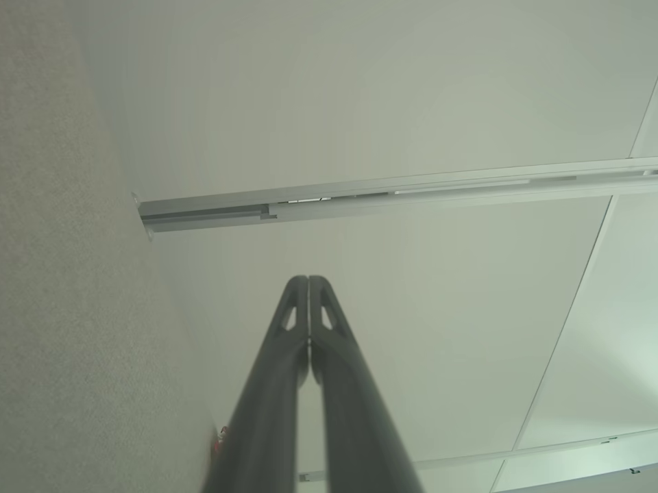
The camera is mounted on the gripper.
**Question:** Assess if point (572,216) is at a larger distance from the camera than point (142,116). (Y/N)
**Answer:** Y

**Question:** Assess if point (316,159) is at a larger distance from the camera than point (94,227). (Y/N)
**Answer:** Y

**Question:** Let me know the depth of point (550,109).
**Answer:** ~65.0cm

**Question:** What is the depth value of point (608,179)?
**Answer:** ~73.0cm

**Question:** From this vantage point, how far off is point (591,130)?
**Answer:** ~68.0cm

**Question:** Find the distance between point (550,109) and point (608,179).
**Answer:** ~22.7cm

**Question:** Estimate how far point (94,227) lies from point (572,216) in the physical scene.
**Answer:** ~90.4cm

**Question:** Let me check the distance from point (142,116) to point (316,159).
**Answer:** ~30.9cm

